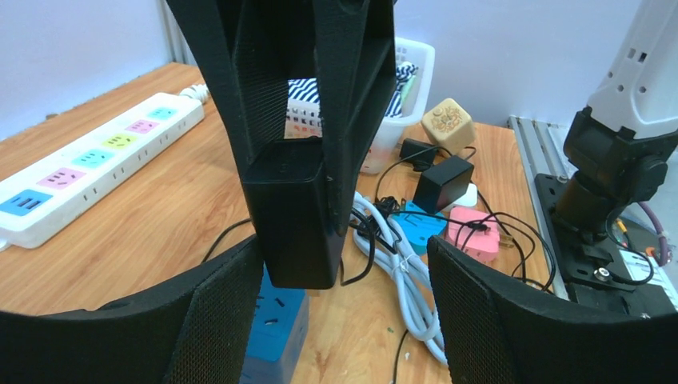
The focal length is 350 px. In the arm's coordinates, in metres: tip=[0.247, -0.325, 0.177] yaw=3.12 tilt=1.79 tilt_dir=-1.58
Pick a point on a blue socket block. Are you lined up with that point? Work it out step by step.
Blue socket block: at (278, 331)
Where the gripper would land if lowered vertically: (343, 238)
Gap right in the image ~ -0.033 m
Gap up in the image ~ 0.002 m
Image right, in the arm's axes = (cos(yaw), sin(yaw)) = (cos(3.12), sin(3.12)) = (-1.000, 0.022)
Image up, in the arm's axes = (-sin(yaw), cos(yaw)) = (-0.022, -1.000)
Move = gap right * image right + gap up * image up = -0.033 * (-1.000, 0.022) + 0.002 * (-0.022, -1.000) = (0.033, -0.003) m
Goal = tip + move = (0.247, -0.325) + (0.033, -0.003) = (0.280, -0.328) m
Distance to move = sqrt(0.033**2 + (-0.003)**2) = 0.033 m
Lined up (within 0.02 m)? 0.033 >= 0.02, so no
